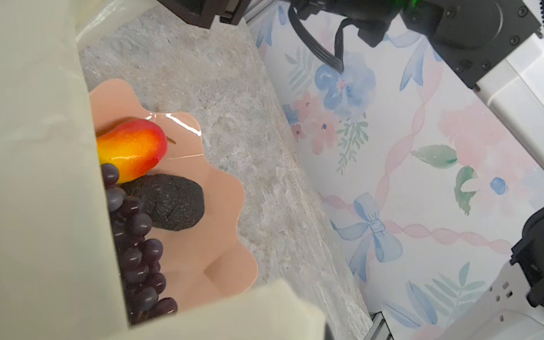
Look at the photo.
Of the spot at <372, 145> and the spot at <212, 142>, the one with the larger depth is the spot at <372, 145>.
The distance from the camera to the spot at <421, 261> is 760 mm.
From the look of it, the spot at <303, 239> is 680 mm from the camera.
Measured point to point, the spot at <453, 338> and the spot at <421, 261> are 380 mm apart.
In this photo, of the spot at <433, 99> and the spot at <453, 338>, the more distant one is the spot at <433, 99>.
The camera sees the spot at <370, 188> at a depth of 808 mm.
